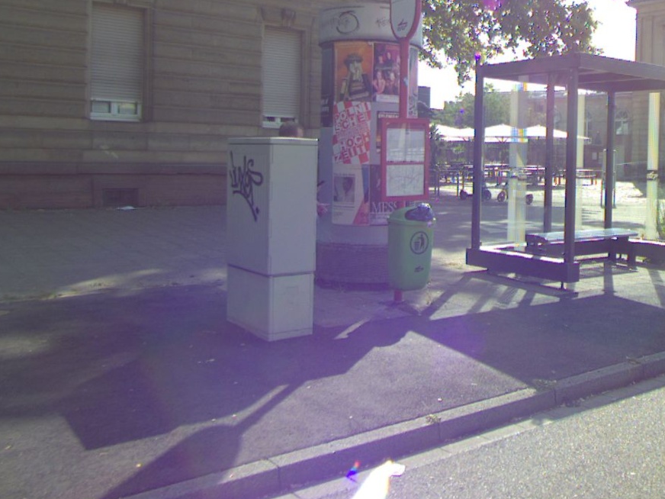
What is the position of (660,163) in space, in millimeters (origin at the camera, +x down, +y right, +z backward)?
(-1087, 4418, -9682)

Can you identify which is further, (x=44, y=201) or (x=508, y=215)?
(x=508, y=215)

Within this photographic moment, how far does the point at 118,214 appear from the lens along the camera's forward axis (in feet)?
44.2

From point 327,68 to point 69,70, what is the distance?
314 inches

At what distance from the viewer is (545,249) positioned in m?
9.59

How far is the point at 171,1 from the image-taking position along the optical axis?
14895 millimetres

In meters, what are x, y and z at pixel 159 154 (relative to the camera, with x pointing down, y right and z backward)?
(-1.79, -3.29, -15.15)

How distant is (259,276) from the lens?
19.3ft

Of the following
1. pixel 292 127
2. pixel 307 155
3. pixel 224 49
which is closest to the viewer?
pixel 307 155

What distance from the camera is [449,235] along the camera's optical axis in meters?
12.0

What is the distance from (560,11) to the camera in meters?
22.8

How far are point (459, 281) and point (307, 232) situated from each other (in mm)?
2782

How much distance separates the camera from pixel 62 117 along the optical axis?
46.6ft

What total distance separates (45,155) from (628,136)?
37487 millimetres

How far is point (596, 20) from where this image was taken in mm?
23519

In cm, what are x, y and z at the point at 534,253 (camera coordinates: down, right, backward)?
(5, 223, -819)

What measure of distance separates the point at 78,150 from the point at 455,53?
24255 mm

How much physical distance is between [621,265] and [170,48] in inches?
382

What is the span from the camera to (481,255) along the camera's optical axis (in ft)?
29.2

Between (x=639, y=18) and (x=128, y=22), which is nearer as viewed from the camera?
(x=128, y=22)

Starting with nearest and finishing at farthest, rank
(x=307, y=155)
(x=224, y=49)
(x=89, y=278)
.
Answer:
(x=307, y=155) < (x=89, y=278) < (x=224, y=49)

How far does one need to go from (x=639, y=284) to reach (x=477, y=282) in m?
1.83
